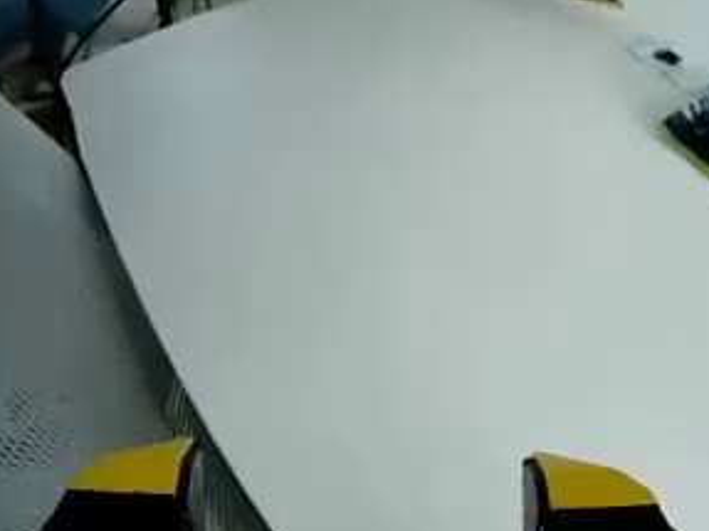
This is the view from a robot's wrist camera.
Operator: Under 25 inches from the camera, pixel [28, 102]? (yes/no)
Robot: No.
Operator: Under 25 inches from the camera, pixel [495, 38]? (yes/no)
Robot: Yes.
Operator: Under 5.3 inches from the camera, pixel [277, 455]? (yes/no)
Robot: No.
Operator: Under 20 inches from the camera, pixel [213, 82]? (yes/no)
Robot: Yes.
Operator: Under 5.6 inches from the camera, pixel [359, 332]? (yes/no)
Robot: No.
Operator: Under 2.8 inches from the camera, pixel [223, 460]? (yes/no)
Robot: No.
